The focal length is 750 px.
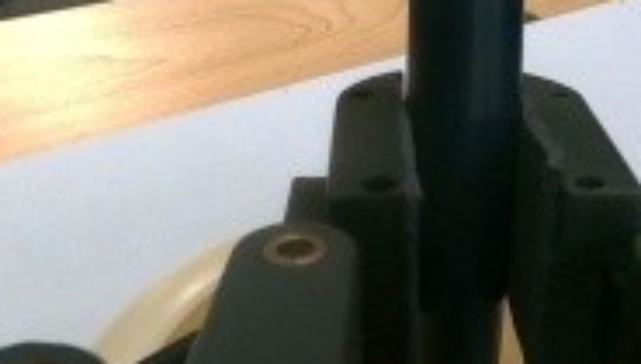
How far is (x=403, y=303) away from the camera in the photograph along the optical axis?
0.09m

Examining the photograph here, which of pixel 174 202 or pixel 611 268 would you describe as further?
pixel 174 202

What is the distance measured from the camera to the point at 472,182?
10.1 cm

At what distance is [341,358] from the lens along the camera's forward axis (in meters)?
0.06

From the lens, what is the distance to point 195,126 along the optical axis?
0.27 m

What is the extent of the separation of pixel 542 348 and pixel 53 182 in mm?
194

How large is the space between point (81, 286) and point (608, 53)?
25.4 cm

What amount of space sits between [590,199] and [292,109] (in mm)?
209

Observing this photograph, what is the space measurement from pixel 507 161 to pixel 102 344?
144 mm

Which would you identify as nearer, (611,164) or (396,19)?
(611,164)

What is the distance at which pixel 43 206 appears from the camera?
0.24 meters

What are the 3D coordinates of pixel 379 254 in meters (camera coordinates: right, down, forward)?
(0.007, 0.008, 0.086)

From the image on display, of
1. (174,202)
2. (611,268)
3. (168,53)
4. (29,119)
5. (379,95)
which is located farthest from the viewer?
(168,53)

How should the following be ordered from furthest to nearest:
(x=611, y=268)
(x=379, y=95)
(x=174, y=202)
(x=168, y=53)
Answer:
(x=168, y=53) → (x=174, y=202) → (x=379, y=95) → (x=611, y=268)

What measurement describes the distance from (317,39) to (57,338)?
19.2 cm

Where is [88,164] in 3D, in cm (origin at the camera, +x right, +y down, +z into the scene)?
(-7.4, -0.5, 25.5)

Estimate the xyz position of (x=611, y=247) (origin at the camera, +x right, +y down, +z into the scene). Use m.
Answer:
(0.034, 0.008, 0.084)

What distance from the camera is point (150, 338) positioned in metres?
0.21

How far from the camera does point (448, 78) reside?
100mm

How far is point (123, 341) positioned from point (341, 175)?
139 millimetres

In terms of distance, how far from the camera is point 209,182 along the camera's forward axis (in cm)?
25.6

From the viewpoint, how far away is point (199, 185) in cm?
25.4

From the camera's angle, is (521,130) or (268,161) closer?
(521,130)
